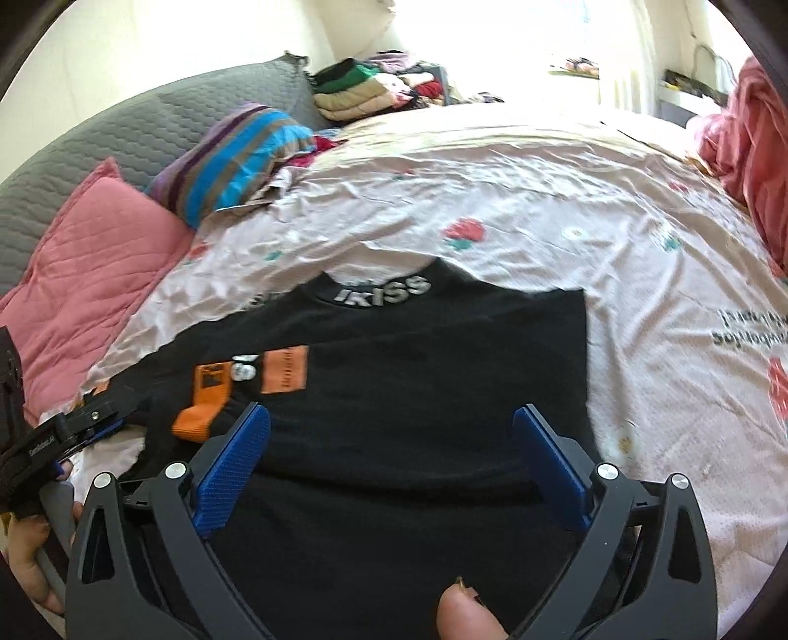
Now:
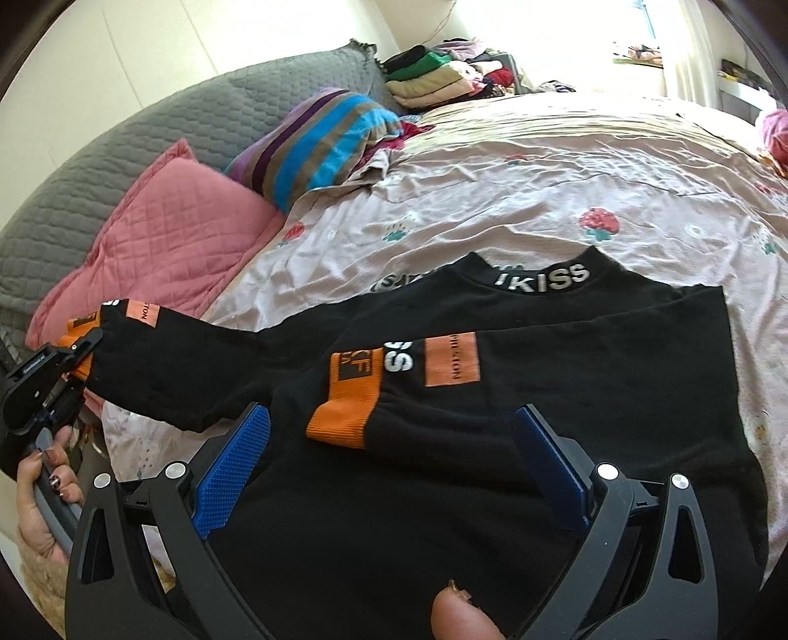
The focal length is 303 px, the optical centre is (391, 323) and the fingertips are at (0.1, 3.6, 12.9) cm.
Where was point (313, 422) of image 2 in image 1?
[177, 423]
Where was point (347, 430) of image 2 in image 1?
[197, 429]
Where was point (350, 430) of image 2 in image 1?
[199, 429]
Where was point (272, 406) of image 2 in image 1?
[149, 412]
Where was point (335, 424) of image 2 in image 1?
[192, 425]
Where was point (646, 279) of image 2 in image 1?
[494, 287]
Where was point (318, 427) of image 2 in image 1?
[180, 427]
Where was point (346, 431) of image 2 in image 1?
[196, 429]
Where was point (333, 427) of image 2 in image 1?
[190, 427]
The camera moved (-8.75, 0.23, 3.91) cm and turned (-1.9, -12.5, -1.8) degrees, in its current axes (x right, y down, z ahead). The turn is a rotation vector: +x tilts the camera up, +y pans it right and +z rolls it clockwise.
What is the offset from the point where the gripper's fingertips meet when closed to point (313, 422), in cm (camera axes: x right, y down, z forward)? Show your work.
Same point in image 1: (177, 423)
Lens distortion: too large to triangulate
Depth by eye ≈ 21.5 cm
Right of the camera ≈ -5.9 cm
Down from the camera ≈ 7.5 cm
Offset = (right, down, depth) - fingertips = (-5.9, 7.5, 21.5) - (0.1, 3.6, 12.9) = (-6.0, 3.9, 8.6) cm
Is that point where the fingertips would close? no
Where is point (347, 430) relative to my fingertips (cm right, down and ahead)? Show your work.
Same point in image 1: (197, 429)
Lens distortion: too large to triangulate
Depth by eye ≈ 20.3 cm
Right of the camera ≈ -3.1 cm
Down from the camera ≈ 7.5 cm
Offset = (right, down, depth) - fingertips = (-3.1, 7.5, 20.3) - (0.1, 3.6, 12.9) = (-3.2, 3.9, 7.4) cm
Is that point where the fingertips would close? no
